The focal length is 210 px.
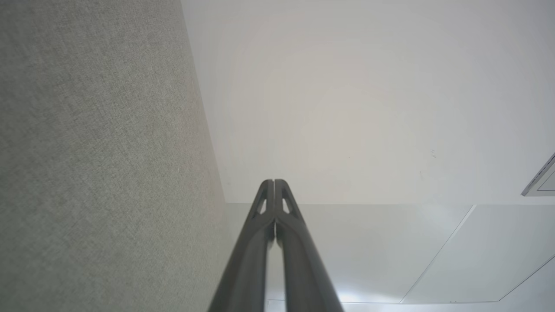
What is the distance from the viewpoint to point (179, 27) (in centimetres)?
27.6

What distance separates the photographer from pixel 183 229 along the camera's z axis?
0.272m

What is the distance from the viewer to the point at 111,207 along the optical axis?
6.26 inches

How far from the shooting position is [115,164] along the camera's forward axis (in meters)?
0.163

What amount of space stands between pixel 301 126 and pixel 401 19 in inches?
12.92

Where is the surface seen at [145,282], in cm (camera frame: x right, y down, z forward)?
(-12.6, 12.9, 19.9)

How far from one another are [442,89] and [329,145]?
301 mm

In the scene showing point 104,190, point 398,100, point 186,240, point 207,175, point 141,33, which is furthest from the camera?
point 398,100

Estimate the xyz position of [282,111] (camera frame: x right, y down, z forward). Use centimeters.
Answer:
(1.8, -10.4, 58.5)

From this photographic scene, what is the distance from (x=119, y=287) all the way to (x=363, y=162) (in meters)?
0.617

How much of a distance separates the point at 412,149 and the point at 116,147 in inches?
26.22

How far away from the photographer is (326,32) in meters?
0.469

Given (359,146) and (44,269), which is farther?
(359,146)

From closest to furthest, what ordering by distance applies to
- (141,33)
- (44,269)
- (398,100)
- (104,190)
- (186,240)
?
(44,269)
(104,190)
(141,33)
(186,240)
(398,100)

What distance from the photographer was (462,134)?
0.548 metres

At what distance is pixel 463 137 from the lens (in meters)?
0.552

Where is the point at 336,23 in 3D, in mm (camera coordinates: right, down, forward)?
(130, -275, 457)

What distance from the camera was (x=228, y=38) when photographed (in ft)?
1.624

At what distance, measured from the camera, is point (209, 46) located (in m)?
0.509

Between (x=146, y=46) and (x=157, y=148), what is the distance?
0.330 feet

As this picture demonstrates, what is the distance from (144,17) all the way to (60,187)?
169 millimetres

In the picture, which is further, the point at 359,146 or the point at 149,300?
the point at 359,146

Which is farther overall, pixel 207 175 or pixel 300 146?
pixel 300 146
